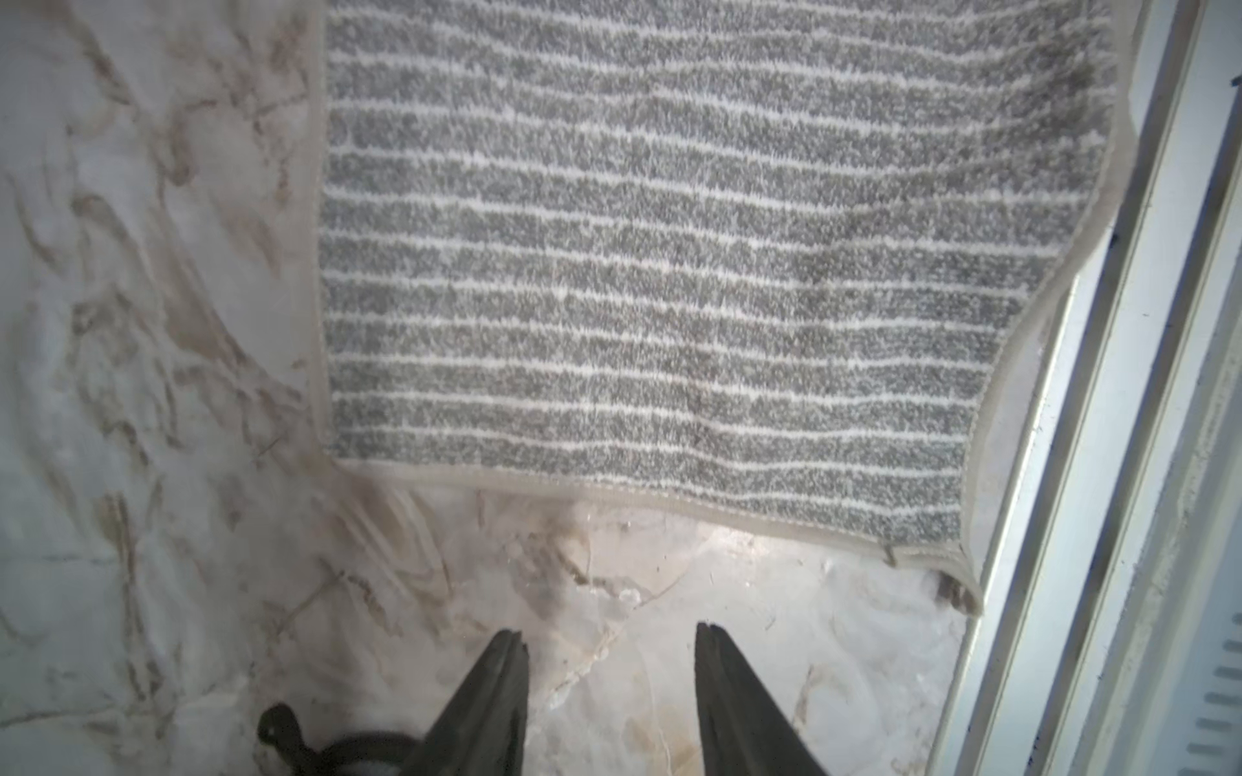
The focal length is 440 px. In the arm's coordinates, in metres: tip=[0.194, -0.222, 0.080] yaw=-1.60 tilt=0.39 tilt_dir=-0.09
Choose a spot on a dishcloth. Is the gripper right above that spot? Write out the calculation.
Dishcloth: at (671, 269)
Going straight down, the gripper lands at: (609, 530)
Error right in the image ≈ 0.021 m
Error up in the image ≈ 0.088 m
Image right, in the arm's axes = (cos(yaw), sin(yaw)) = (cos(-1.60), sin(-1.60)) = (-0.029, -1.000)
Image up, in the arm's axes = (-sin(yaw), cos(yaw)) = (1.000, -0.029)
Move = error right · image right + error up · image up = 0.021 · (-0.029, -1.000) + 0.088 · (1.000, -0.029) = (0.087, -0.024) m
Target = tip + move = (0.194, -0.222) + (0.087, -0.024) = (0.281, -0.246) m
Distance to move = √(0.087² + (-0.024)²) = 0.090 m
Lined up (within 0.02 m)? 0.090 ≥ 0.02, so no
